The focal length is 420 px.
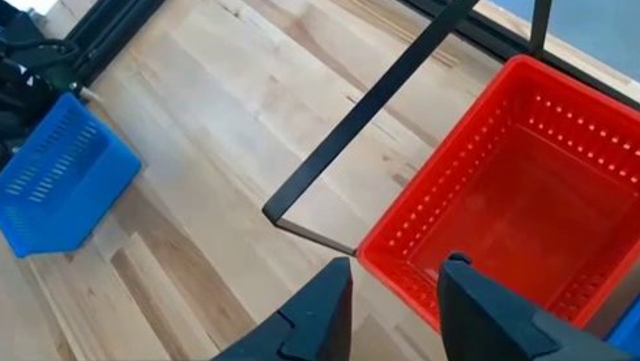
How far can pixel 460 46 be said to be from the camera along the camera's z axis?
14.93 inches

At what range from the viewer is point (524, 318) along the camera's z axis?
2.67 inches

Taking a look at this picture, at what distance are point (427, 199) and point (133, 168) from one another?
352 millimetres

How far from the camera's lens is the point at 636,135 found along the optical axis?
0.209m

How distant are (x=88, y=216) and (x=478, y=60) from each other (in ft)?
1.411

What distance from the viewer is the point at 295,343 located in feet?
0.204

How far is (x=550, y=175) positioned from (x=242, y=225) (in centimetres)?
27.3

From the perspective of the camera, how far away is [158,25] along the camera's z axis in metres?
0.556

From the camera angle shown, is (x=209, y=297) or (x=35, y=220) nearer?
(x=209, y=297)

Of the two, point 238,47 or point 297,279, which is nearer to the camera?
point 297,279

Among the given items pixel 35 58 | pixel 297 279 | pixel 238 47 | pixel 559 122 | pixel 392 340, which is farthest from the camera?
pixel 35 58

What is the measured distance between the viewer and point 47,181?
0.528 metres

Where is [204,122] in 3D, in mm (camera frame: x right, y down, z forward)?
(-123, -62, 469)

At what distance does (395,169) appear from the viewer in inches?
14.55

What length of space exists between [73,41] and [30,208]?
223mm

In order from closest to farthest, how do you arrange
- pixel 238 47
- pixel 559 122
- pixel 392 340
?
1. pixel 559 122
2. pixel 392 340
3. pixel 238 47

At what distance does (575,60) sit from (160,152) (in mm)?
420

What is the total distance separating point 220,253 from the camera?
0.415 metres

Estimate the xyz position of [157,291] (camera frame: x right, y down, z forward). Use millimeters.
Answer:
(-162, 111, 434)

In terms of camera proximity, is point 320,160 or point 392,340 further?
point 392,340

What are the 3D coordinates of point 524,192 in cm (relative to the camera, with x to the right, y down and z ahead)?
(14.3, 0.9, 28.5)

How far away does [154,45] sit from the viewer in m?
0.549

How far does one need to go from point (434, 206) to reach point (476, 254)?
4.8 cm
